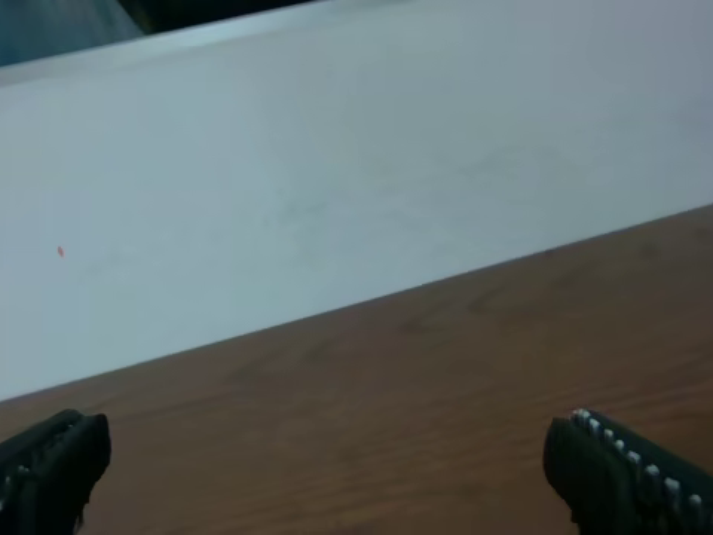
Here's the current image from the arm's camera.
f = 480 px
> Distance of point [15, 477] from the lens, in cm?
7.0 cm.
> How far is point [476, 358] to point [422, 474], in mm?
160 mm.
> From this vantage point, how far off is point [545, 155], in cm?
67.0 cm.
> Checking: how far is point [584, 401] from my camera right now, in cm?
40.5 cm.
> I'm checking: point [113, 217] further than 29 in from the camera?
No.
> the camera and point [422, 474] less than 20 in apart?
Yes.
